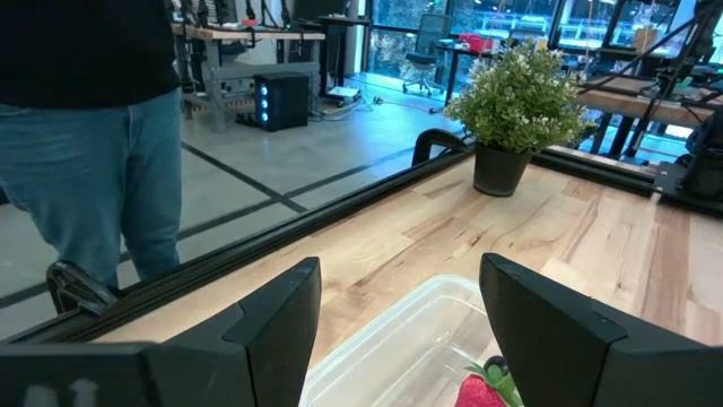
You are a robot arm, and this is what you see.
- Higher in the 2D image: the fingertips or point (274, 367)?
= the fingertips
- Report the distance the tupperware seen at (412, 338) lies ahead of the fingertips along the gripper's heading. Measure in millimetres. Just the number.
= 128
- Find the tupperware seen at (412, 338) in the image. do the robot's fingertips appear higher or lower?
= higher
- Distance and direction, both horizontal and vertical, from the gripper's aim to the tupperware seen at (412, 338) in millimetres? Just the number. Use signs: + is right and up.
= (25, -131)
